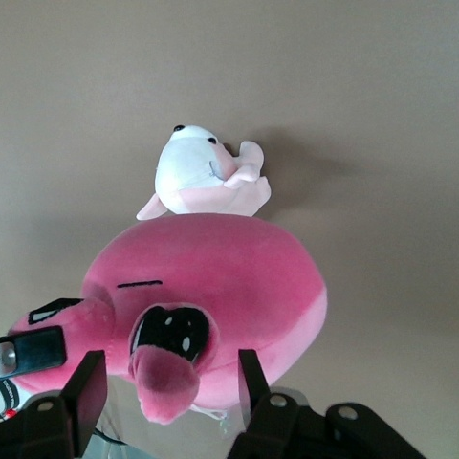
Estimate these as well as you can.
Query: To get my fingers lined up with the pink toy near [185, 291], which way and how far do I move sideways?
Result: Right: 6 millimetres.
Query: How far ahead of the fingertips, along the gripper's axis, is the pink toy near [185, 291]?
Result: Around 37 millimetres.
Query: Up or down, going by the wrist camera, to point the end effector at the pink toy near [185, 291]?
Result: Up.
